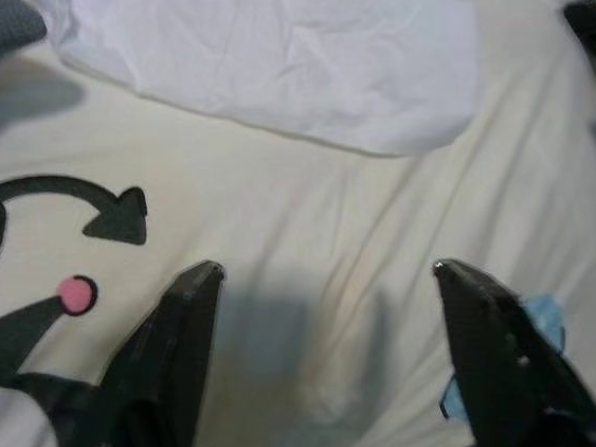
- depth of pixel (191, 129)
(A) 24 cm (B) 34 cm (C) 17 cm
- C
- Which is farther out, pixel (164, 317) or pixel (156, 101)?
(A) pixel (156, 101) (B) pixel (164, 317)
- A
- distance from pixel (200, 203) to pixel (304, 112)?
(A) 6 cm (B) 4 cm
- A
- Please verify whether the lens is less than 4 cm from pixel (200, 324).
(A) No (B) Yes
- A
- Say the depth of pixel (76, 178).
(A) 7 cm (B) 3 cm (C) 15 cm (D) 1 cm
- C
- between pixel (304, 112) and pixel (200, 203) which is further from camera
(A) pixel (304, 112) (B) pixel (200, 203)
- A
